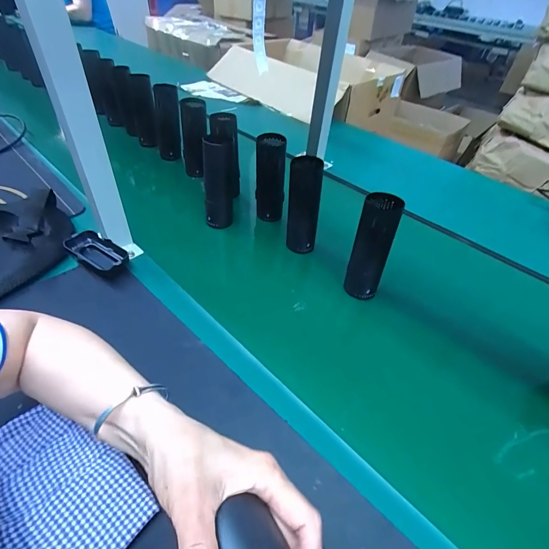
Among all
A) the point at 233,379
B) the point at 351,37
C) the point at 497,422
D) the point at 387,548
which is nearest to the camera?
the point at 387,548

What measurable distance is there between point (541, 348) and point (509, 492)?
0.669ft

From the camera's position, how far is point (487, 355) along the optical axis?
49.4 cm

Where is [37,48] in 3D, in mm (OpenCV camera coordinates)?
(-266, -254, 365)

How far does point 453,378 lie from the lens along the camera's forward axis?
503 mm

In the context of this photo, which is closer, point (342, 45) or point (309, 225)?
point (309, 225)

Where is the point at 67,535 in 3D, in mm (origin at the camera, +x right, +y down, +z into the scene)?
(-177, 223, 278)

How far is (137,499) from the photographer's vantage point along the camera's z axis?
0.302 meters

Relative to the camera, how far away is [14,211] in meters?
0.586

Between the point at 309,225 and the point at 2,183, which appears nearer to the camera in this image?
the point at 309,225

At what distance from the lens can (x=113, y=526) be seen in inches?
11.27

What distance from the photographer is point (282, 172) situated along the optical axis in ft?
1.982

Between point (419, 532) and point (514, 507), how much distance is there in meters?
0.219

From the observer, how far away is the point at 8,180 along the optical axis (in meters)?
0.710

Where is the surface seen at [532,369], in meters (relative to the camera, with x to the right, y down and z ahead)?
(0.376, 0.138, 0.473)

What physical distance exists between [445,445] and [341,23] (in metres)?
0.787

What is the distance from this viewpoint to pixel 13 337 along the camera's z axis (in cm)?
29.2

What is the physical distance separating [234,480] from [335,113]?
3.978ft

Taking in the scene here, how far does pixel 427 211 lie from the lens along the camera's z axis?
98.1cm

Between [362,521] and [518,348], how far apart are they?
0.353 meters

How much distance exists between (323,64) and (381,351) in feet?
2.076

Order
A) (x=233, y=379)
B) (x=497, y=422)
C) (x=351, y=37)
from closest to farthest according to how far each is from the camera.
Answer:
(x=233, y=379), (x=497, y=422), (x=351, y=37)

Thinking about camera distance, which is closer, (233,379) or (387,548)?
(387,548)
